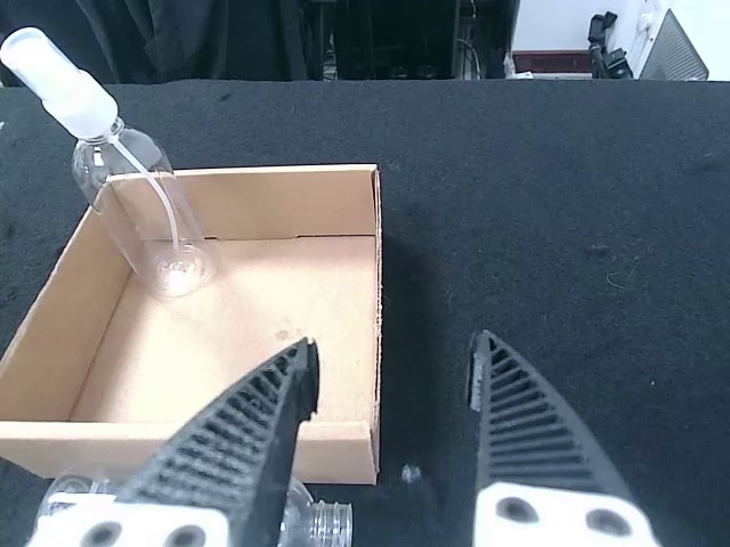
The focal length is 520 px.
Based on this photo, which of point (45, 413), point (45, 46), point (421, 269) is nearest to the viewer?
point (45, 46)

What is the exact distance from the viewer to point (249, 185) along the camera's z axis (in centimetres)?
27.0

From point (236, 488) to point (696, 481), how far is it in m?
0.203

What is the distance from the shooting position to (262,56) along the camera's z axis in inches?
26.04

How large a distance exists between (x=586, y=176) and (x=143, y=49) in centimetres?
50.5

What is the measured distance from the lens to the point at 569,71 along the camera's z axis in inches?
48.62

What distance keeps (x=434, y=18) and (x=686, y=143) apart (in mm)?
1045

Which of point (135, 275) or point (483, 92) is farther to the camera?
point (483, 92)

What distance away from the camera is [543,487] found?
8.2cm

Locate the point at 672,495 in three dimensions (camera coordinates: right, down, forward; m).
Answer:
(0.123, 0.089, 0.203)

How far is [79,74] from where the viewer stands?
0.195 metres

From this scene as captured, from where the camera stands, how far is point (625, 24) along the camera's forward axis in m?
0.992

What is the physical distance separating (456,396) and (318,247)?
11.1 centimetres

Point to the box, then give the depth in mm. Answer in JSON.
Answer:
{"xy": [274, 206], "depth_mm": 282}

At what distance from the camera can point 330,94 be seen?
1.267ft

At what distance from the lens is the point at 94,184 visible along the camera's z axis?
8.87 inches

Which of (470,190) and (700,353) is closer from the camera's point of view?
(700,353)

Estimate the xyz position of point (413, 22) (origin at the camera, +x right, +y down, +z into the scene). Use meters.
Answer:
(0.129, -0.583, 1.232)
